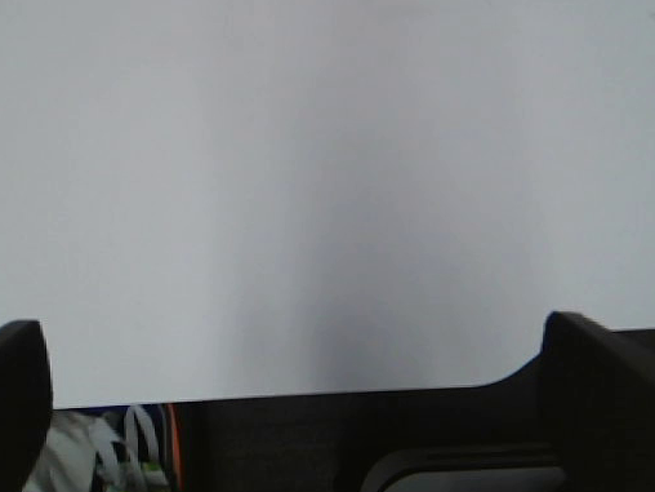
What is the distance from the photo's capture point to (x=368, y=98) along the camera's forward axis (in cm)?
36.1

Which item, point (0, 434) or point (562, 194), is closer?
point (0, 434)

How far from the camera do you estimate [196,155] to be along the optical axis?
14.05 inches

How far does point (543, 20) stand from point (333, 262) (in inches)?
7.30

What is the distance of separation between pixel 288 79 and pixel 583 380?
0.29m

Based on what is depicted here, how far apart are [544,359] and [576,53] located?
0.29 m

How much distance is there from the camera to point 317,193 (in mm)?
356

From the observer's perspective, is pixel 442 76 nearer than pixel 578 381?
No

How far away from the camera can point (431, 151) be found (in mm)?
359

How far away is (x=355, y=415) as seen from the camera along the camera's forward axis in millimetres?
1088

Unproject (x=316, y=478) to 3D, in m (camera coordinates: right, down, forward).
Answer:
(-0.019, 0.379, 1.087)

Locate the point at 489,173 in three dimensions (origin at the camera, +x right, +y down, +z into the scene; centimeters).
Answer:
(9.0, -4.0, 35.8)

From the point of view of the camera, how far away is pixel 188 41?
36.3cm

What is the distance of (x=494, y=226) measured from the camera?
355 mm

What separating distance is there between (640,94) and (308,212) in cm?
19.7

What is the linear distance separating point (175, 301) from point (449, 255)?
152 mm

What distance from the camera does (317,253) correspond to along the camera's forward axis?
0.35 metres

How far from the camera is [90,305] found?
34.8 centimetres

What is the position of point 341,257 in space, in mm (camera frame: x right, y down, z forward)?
(7, 6, 352)

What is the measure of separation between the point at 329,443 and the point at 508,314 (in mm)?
797
